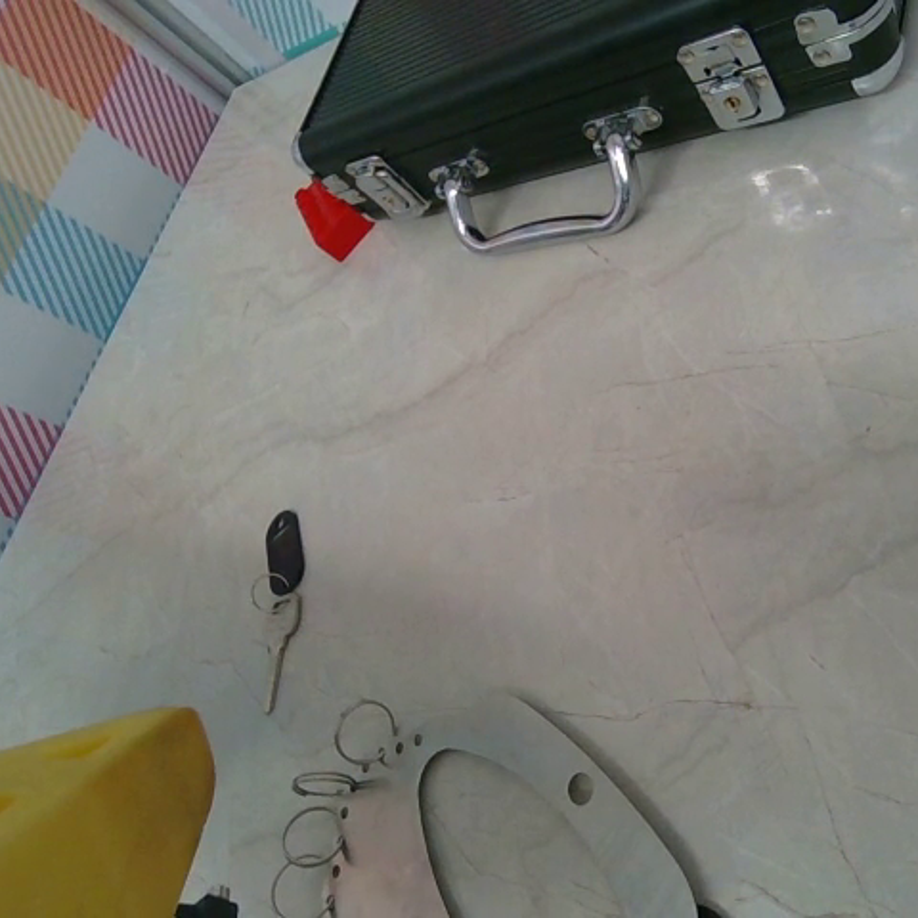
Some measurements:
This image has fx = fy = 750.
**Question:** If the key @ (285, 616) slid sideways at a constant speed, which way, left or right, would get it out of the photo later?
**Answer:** right

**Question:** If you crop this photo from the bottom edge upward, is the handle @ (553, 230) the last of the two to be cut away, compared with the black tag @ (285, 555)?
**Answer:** yes

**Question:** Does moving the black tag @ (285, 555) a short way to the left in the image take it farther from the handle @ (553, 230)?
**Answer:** yes

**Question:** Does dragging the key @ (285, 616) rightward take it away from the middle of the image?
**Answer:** no

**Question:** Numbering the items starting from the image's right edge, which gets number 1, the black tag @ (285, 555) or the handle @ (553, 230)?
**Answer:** the handle

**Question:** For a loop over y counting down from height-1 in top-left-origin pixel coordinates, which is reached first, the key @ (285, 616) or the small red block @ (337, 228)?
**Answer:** the key

